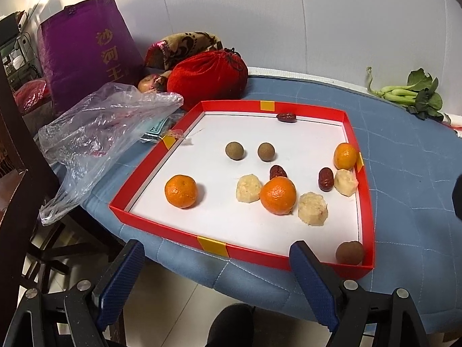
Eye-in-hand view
Input: If the camera fired its flash, would the red pouch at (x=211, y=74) catch less of that light than the tangerine at (x=278, y=193)?
Options: no | yes
Output: yes
Input: Holding which one near the lens would still let the robot see more of the scene, the tangerine at (x=278, y=193) or the red pouch?
Options: the tangerine | the red pouch
Output: the tangerine
Input: Which one would be too big for the other's tight-fitting case, the tangerine at (x=278, y=193) or the red pouch?
Options: the tangerine | the red pouch
Output: the red pouch
Input: If pixel rows were numbered from the bottom of the photo upward, which of the tangerine at (x=278, y=193) or the red pouch would sit on a lower-numbered row?
Options: the tangerine | the red pouch
Output: the tangerine
Input: If the image were cropped to keep only x >= width / 2, would the part of the purple bag at (x=87, y=48) be cut out?
Options: no | yes
Output: yes
Input: For an observer way out past the red pouch and the tangerine at (x=278, y=193), facing the camera, which would be the foreground object, the red pouch or the tangerine at (x=278, y=193)?
Options: the red pouch | the tangerine
Output: the red pouch
